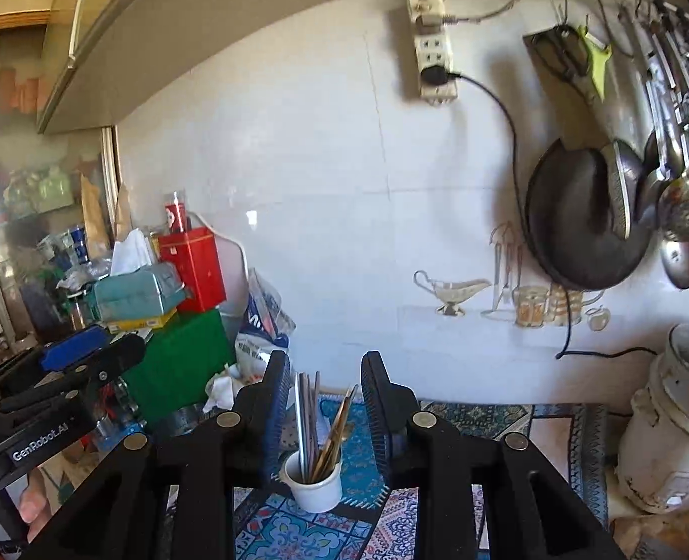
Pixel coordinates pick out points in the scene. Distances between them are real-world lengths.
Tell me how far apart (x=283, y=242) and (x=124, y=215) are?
1.820ft

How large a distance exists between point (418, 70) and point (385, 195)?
0.723 feet

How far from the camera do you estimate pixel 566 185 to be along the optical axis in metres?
0.306

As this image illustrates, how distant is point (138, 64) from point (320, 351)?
0.765m

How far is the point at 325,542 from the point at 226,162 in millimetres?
744

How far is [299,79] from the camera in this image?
1.564ft

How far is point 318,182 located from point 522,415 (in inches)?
23.31

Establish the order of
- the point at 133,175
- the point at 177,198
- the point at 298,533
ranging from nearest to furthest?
the point at 298,533 < the point at 177,198 < the point at 133,175

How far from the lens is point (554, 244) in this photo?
13.61 inches

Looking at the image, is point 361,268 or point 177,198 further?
point 177,198

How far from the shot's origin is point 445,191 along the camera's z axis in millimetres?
451

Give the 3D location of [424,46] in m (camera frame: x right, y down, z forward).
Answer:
(0.126, -0.343, 0.349)

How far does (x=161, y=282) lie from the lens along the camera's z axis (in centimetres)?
55.9

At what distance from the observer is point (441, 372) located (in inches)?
21.83

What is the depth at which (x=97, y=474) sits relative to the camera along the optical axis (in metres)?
0.043

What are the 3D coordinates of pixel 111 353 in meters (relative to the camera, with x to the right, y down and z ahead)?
(-0.124, 0.040, 0.128)

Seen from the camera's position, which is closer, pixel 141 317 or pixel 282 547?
pixel 282 547

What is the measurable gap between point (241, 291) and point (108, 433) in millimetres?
438

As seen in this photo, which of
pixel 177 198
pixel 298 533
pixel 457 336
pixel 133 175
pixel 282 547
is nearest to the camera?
pixel 282 547

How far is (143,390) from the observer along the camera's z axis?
1.595 ft

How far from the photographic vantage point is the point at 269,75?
1.620 feet

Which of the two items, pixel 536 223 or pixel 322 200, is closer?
pixel 536 223

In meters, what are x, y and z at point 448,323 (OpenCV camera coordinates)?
(0.184, 0.075, 0.520)
